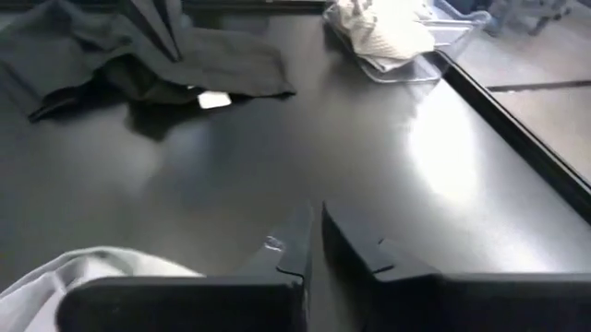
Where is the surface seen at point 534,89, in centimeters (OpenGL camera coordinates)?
(185.6, 56.2, -228.8)

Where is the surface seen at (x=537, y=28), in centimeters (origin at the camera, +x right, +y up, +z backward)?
(250.2, 137.9, -303.8)

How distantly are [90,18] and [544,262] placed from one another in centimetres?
59.3

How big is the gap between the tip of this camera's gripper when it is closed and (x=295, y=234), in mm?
34

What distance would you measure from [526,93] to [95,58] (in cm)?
275.8

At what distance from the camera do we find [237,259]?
0.830 feet

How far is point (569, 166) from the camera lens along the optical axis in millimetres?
384

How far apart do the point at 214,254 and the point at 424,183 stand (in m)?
0.242

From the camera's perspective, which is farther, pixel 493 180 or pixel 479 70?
pixel 479 70

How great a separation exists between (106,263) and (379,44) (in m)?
0.426

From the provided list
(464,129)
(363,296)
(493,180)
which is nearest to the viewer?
(363,296)

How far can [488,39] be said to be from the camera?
108.40 inches

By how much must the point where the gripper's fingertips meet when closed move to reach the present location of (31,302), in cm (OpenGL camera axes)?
(-16.8, -6.6, -6.9)

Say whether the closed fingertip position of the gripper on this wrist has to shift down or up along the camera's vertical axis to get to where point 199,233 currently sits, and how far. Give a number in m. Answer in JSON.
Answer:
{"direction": "down", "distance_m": 0.043}

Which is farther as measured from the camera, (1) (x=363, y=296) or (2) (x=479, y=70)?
(2) (x=479, y=70)

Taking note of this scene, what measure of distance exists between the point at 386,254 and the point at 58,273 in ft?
0.690

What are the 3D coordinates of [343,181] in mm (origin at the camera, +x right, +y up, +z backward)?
(55, -20, -326)

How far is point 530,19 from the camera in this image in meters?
3.097

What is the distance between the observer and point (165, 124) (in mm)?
335

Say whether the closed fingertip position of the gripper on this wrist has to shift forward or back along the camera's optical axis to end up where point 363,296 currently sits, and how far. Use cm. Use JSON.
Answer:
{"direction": "back", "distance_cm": 4.1}

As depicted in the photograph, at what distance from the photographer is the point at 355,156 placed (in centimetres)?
35.4

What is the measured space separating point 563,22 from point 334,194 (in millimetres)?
4562

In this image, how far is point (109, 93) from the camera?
350 millimetres

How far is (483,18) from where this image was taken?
0.426 m

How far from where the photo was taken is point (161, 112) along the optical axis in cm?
34.5

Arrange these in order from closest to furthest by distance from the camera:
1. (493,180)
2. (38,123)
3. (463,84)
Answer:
(38,123) < (493,180) < (463,84)
